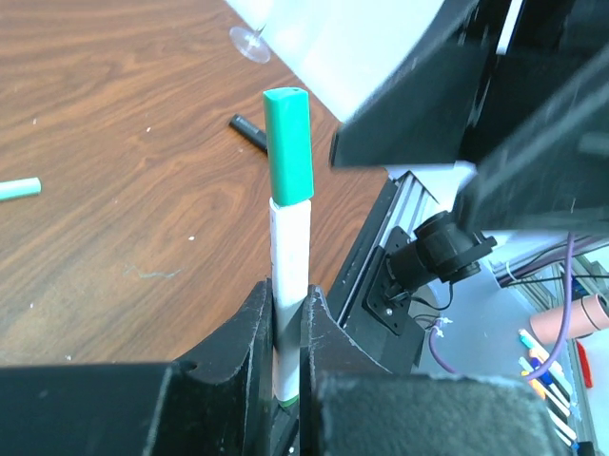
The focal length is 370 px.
what's the real distance the green pen cap @ (288, 142) to the white pen @ (290, 249)
Answer:
3.3cm.
Need the farther of point (401, 397) and the green pen cap @ (288, 142) from the camera.
Answer:
The green pen cap @ (288, 142).
Okay, point (176, 15) versus point (581, 63): which one's closer to the camera?
Answer:
Point (581, 63).
I need to know which of the white pen @ (290, 249) and point (2, 207) is farther from the camera.
Answer:
Point (2, 207).
Estimate the distance from the camera to point (44, 111).
Answer:
34.6cm.
please estimate depth for point (218, 180)
Answer:
44.0cm.
